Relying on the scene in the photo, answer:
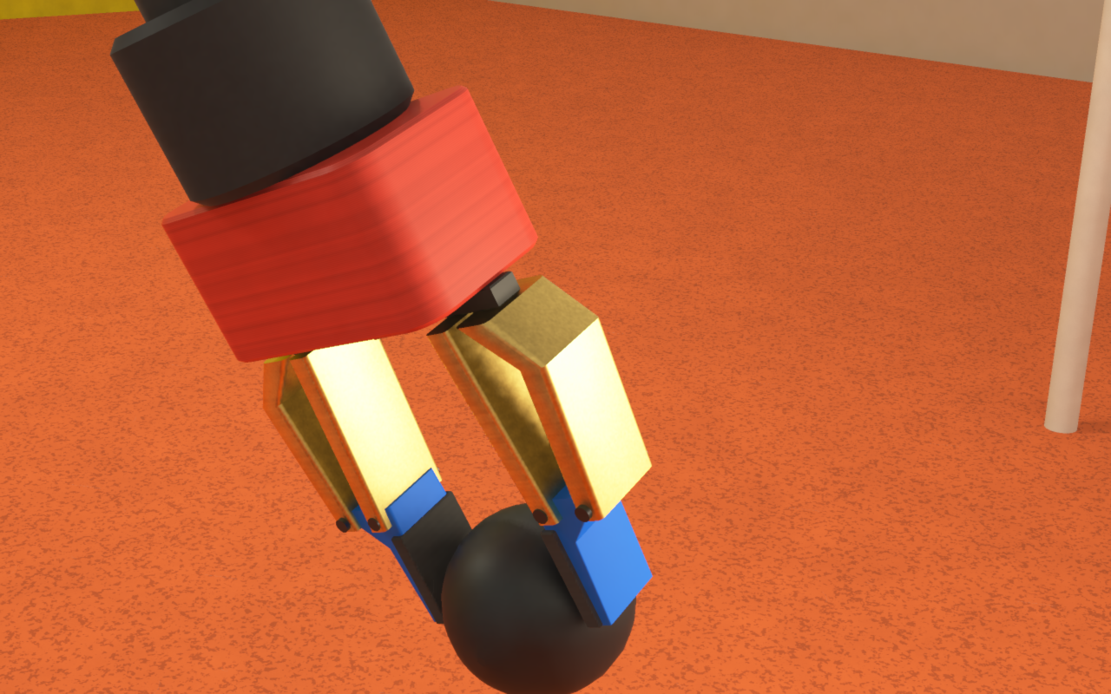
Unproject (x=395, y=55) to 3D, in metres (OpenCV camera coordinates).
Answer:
(-0.041, -0.075, 0.376)

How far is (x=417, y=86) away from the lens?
9.952 feet

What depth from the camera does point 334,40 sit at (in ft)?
1.16

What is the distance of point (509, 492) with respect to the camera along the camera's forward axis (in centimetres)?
114.8

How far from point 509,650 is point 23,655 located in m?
0.60

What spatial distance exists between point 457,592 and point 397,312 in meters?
0.10

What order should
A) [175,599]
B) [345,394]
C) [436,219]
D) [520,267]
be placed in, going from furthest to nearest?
1. [520,267]
2. [175,599]
3. [345,394]
4. [436,219]

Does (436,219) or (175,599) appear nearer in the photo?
(436,219)

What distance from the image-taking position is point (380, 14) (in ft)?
14.00

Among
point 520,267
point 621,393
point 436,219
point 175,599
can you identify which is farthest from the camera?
point 520,267

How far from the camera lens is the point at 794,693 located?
88.4 centimetres

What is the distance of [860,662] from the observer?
3.018ft

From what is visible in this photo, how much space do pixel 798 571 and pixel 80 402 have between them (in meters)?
0.67

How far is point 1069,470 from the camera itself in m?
1.21

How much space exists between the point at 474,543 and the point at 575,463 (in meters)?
0.06

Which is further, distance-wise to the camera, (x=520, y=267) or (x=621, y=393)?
(x=520, y=267)

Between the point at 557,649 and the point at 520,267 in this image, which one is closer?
the point at 557,649

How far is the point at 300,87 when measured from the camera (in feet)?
1.15

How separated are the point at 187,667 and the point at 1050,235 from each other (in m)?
1.43

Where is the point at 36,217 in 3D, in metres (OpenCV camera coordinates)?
(-0.685, -0.171, 1.932)

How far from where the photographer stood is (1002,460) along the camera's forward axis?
123.2 cm

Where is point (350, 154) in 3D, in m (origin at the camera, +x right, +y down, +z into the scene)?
(-0.048, -0.045, 0.345)

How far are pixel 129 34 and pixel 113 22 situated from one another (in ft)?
12.53
